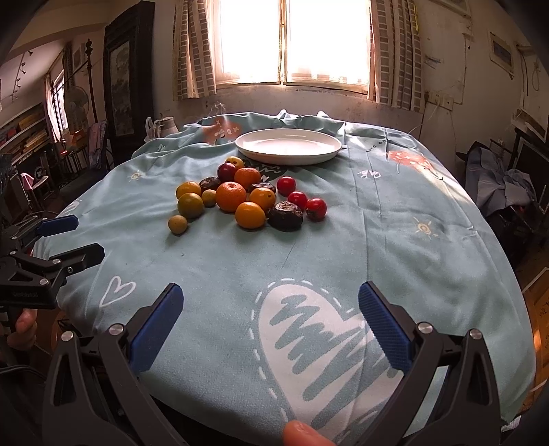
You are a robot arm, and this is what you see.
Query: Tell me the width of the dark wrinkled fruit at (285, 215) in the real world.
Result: 4.5 centimeters
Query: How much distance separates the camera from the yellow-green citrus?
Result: 28.2 centimeters
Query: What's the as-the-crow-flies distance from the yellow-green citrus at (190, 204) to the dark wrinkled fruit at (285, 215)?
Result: 13.4 centimeters
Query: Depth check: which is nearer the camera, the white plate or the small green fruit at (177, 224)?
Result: the small green fruit
